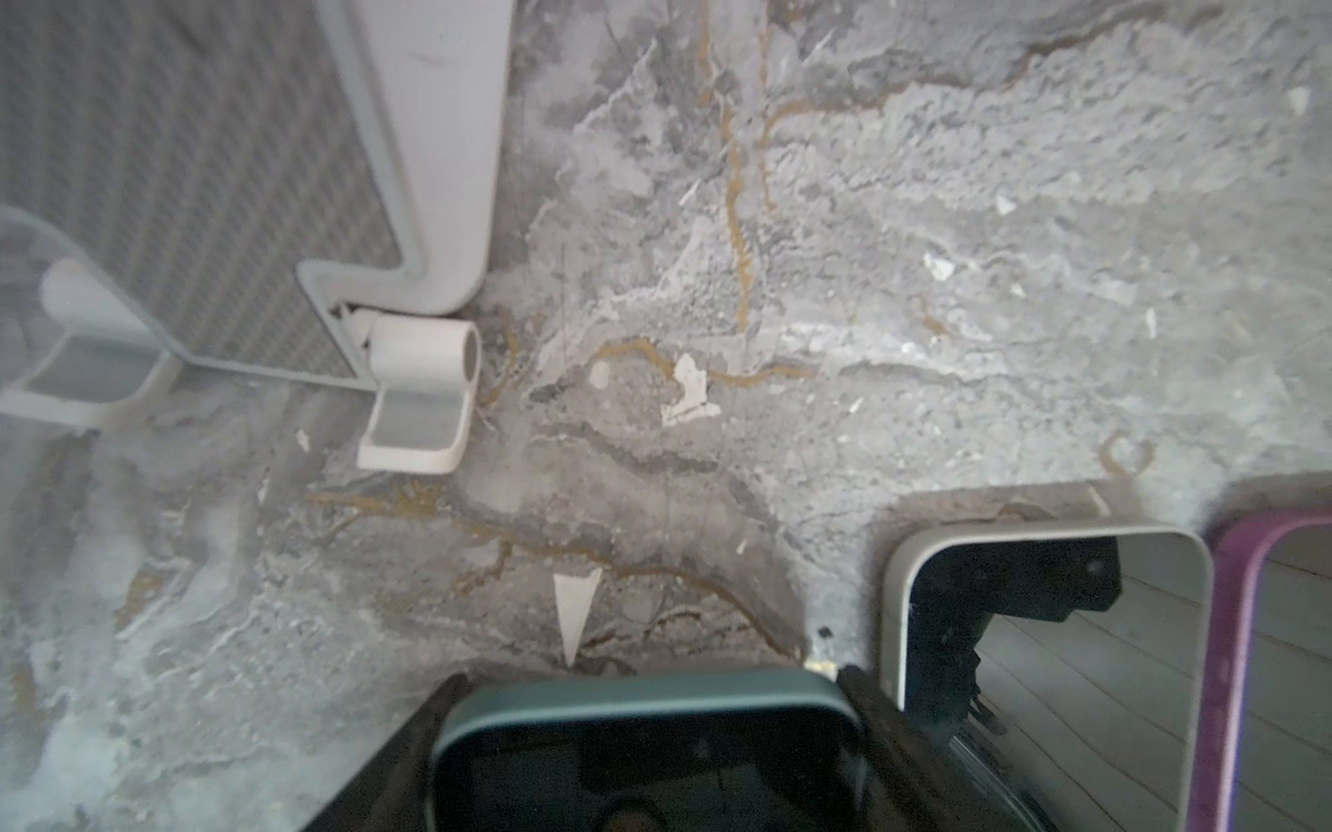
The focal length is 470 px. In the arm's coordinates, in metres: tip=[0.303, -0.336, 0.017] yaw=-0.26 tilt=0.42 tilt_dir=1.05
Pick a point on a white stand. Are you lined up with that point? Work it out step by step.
White stand: pixel (108, 368)
Going straight down, the gripper lands at: (644, 678)
Error right in the picture ≈ -0.090 m
Error up in the picture ≈ 0.061 m
Picture right, in the arm's axes = (cos(yaw), sin(yaw)) = (cos(-0.26), sin(-0.26)) = (0.966, -0.257)
Picture up, in the arm's axes = (-sin(yaw), cos(yaw)) = (0.257, 0.966)
Move = error right × picture right + error up × picture up = -0.090 × (0.966, -0.257) + 0.061 × (0.257, 0.966) = (-0.071, 0.082) m
Target = tip + move = (0.303, -0.336) + (-0.071, 0.082) = (0.232, -0.254) m
Length of the move = √((-0.071)² + 0.082²) = 0.108 m
Lined up (within 0.02 m)? 0.108 ≥ 0.02, so no
